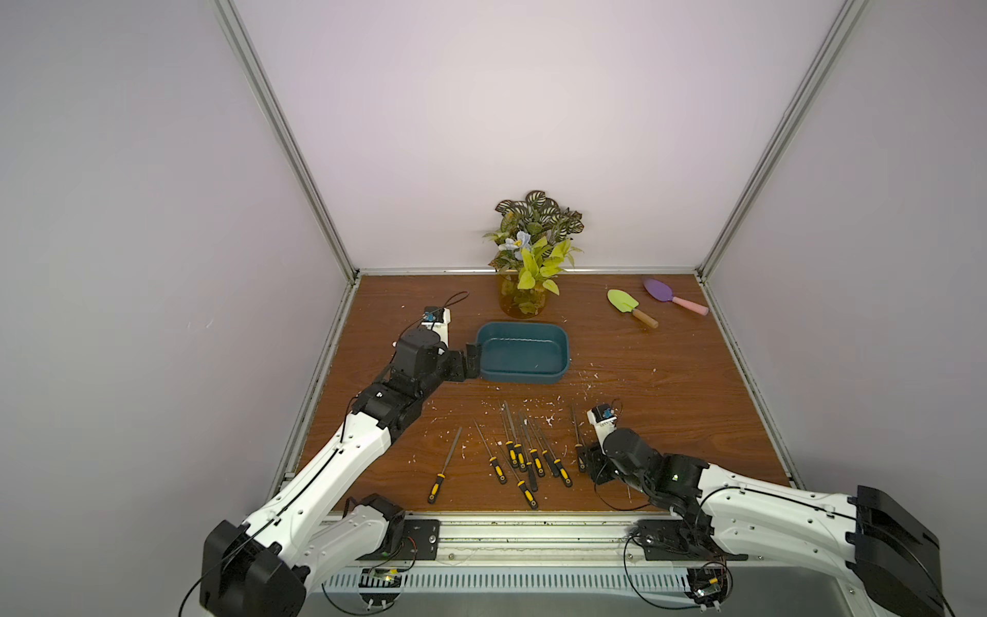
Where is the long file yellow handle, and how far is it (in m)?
(432, 497), 0.795 m
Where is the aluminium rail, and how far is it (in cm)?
(471, 542), 76.9 cm
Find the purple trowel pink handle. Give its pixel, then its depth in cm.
(660, 291), 118.8 cm
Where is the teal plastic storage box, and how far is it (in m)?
(525, 353), 1.055 m
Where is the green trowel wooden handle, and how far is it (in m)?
(623, 302), 1.158 m
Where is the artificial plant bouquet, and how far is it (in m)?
(534, 233), 1.054 m
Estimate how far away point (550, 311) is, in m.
1.15
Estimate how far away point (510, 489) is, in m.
0.82
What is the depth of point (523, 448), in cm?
86.6
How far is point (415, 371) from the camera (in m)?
0.58
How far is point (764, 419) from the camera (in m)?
0.96
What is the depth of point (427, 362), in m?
0.59
